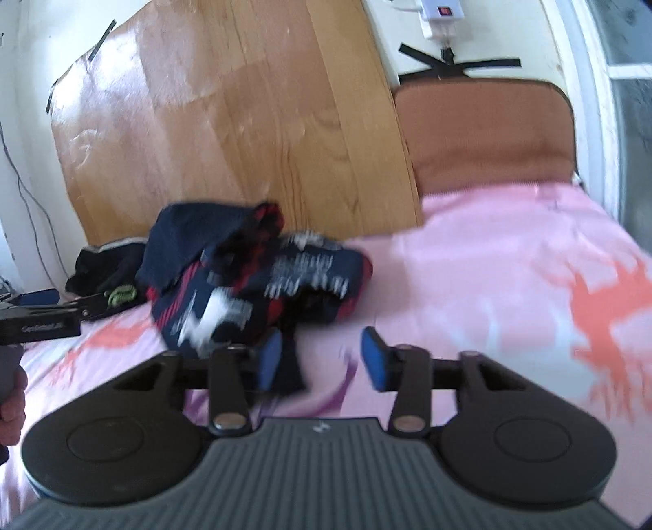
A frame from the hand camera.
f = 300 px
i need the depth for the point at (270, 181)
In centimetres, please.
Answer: Approximately 43.8 centimetres.
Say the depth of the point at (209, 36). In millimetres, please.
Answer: I'd say 368 millimetres.
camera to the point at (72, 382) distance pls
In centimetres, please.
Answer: Roughly 26.5 centimetres.
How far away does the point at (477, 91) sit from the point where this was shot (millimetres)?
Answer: 352 millimetres from the camera.
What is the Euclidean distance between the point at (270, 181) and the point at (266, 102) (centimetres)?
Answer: Straight line: 12.1 centimetres.
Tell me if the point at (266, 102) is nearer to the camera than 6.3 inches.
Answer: No.
